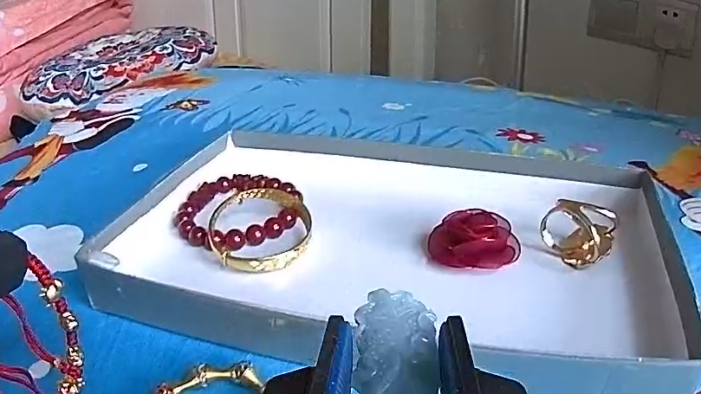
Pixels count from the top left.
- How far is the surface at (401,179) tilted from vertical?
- ~60°
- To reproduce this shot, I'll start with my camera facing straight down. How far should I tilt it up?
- ~61°
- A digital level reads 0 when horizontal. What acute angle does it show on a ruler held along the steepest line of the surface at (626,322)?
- ~3°
